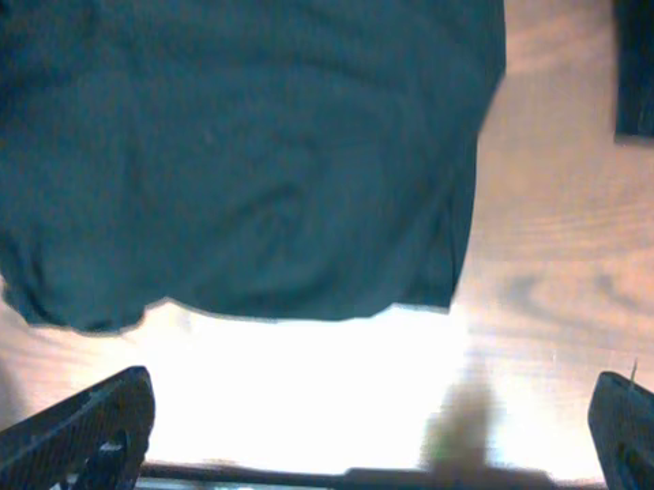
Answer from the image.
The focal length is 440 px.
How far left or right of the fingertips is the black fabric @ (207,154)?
16.5 centimetres left
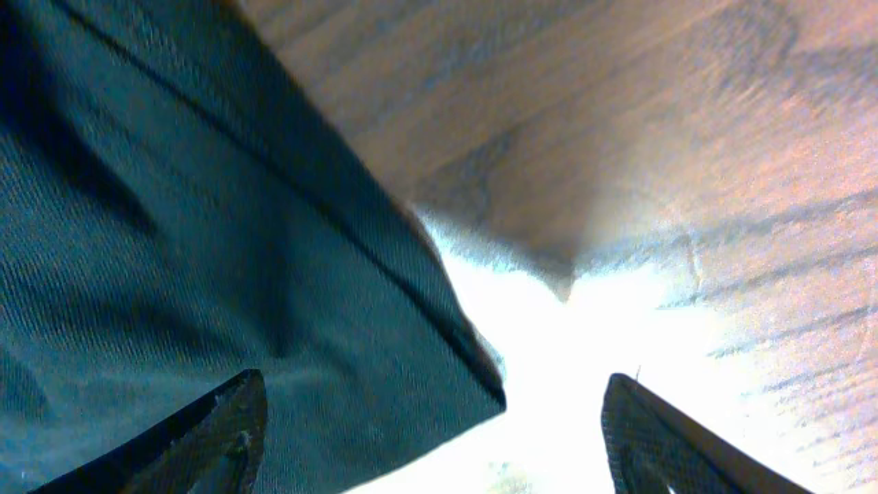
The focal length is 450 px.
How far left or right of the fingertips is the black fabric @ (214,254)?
5.7 centimetres left
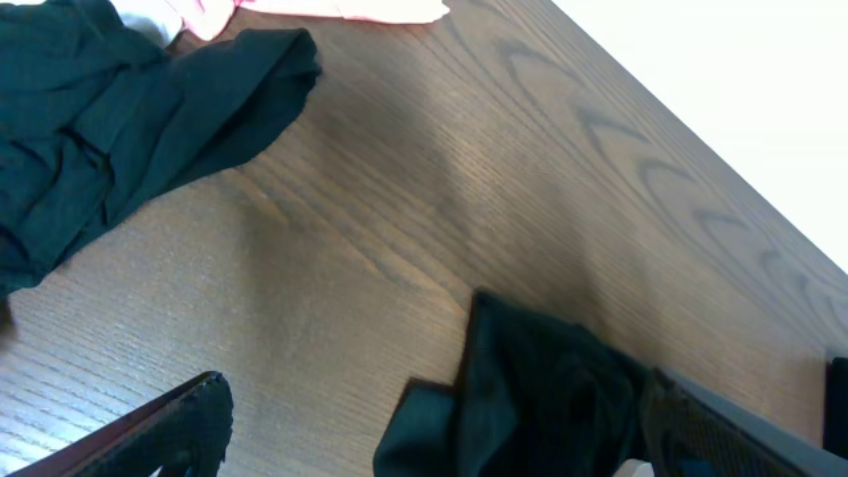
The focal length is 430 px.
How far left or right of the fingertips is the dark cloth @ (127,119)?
14.8 centimetres left
